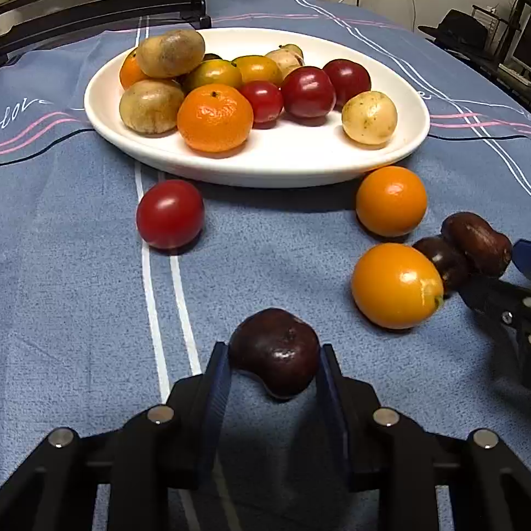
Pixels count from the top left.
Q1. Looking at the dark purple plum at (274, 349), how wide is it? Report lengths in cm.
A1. About 3.1 cm.

